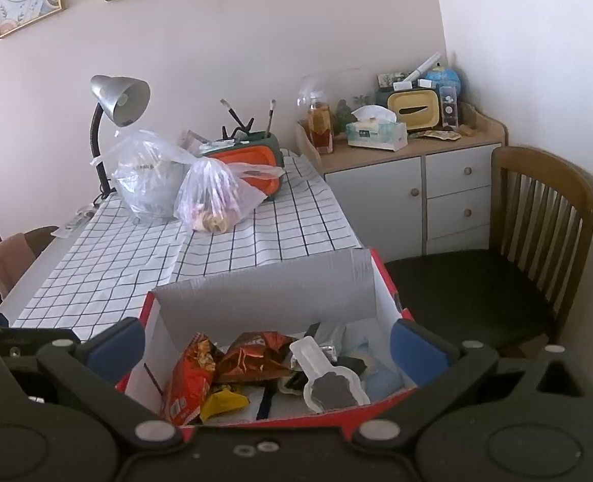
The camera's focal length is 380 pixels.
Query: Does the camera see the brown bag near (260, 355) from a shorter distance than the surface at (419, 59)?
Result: Yes
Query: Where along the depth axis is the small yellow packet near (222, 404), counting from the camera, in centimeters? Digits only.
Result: 35.3
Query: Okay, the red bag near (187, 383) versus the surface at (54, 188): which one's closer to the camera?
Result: red bag near (187, 383)
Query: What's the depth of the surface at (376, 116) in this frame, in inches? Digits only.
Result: 40.2
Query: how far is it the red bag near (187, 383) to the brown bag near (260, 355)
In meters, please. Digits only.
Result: 0.082
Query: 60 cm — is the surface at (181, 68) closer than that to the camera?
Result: No
